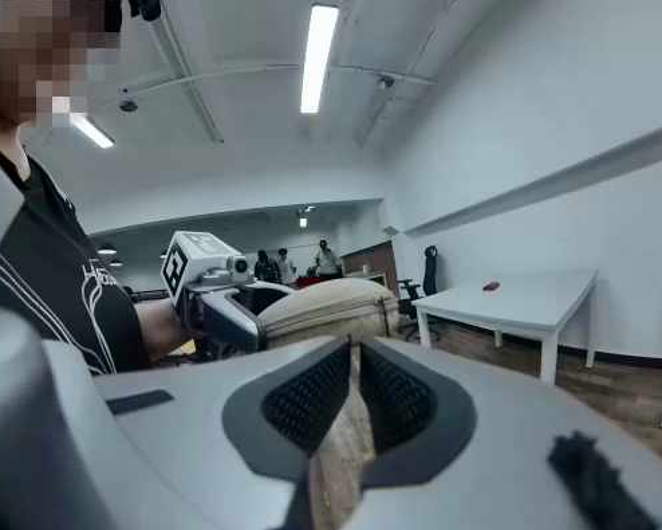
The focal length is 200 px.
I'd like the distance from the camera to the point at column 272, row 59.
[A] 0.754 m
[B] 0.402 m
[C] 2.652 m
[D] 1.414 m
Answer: D
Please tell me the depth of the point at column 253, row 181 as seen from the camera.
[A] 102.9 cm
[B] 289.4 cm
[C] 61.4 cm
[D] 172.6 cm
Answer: B
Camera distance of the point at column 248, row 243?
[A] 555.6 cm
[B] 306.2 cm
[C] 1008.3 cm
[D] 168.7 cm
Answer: A
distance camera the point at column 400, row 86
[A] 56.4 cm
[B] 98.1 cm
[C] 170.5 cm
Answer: C
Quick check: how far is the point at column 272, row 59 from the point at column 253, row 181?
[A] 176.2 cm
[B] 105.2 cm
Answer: A
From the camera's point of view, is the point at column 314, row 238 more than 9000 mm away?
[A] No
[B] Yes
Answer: A
